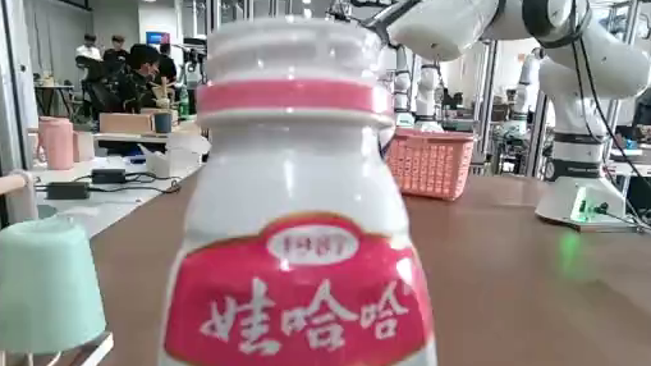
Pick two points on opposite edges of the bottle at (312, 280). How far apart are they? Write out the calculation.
Real span ~ 4.8 cm
Edge pixels: (168, 280), (425, 280)
Span in pixels = 425 - 168 = 257 px
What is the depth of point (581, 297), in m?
0.726
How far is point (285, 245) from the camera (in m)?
0.083
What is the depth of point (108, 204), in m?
1.106
